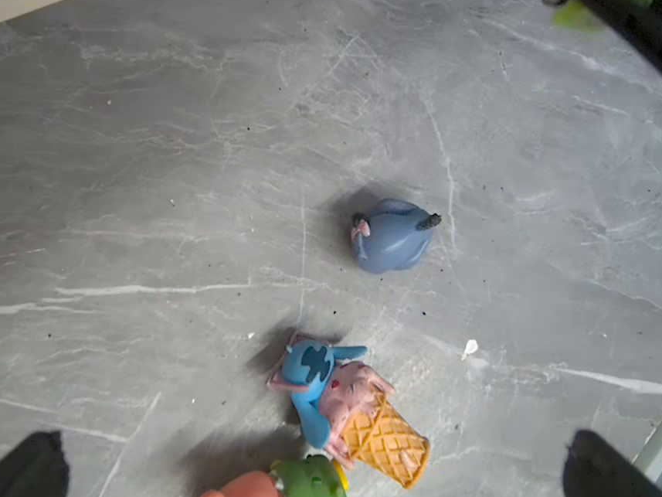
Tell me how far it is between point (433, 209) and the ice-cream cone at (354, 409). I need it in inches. Looks like 4.7 inches.
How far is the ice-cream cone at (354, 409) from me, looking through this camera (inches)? 9.3 inches or so.
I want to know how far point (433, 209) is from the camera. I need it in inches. The camera is 11.9 inches from point (433, 209).
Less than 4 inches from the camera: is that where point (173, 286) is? No.
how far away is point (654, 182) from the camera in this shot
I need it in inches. Somewhere near 15.1 inches.
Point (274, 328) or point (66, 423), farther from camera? Point (274, 328) sits farther back.
